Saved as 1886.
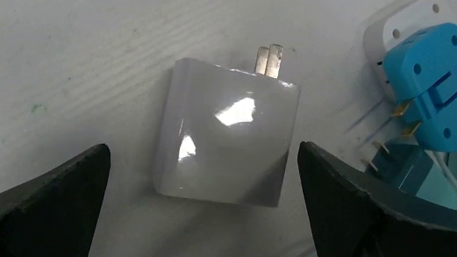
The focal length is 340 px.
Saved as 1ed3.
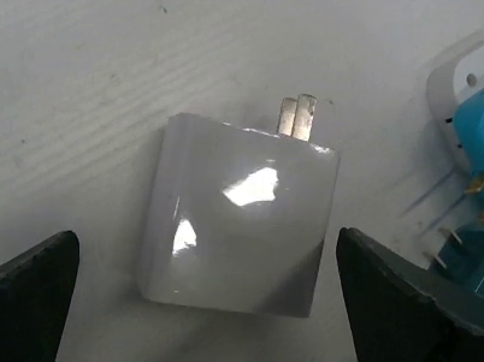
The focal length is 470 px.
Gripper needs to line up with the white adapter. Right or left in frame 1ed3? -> Right.
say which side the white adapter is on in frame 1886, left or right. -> Right.
